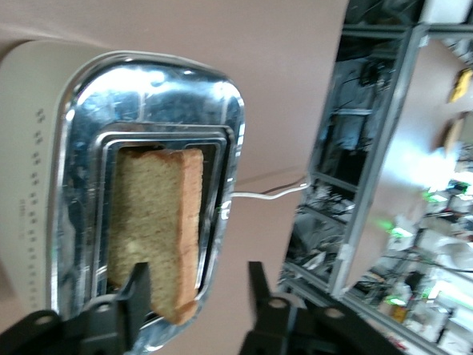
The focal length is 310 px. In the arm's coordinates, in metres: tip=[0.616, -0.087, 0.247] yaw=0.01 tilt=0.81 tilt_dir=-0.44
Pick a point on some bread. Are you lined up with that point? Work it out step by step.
Bread: at (158, 230)
Spot straight below the gripper: (146, 234)
Gap right in the picture ≈ 0.005 m
Gap up in the picture ≈ 0.004 m
Picture right, in the arm's axes = (cos(yaw), sin(yaw)) = (cos(0.01), sin(0.01)) = (1.000, 0.010)
Picture up, in the arm's axes = (-sin(yaw), cos(yaw)) = (-0.010, 1.000)
Move = gap right × picture right + gap up × picture up = 0.005 × (1.000, 0.010) + 0.004 × (-0.010, 1.000) = (0.005, 0.004) m
Goal = tip + move = (0.616, -0.087) + (0.005, 0.004) = (0.621, -0.083) m
Length of the move = √(0.005² + 0.004²) = 0.006 m
Lined up (within 0.02 m)? 0.006 < 0.02, so yes
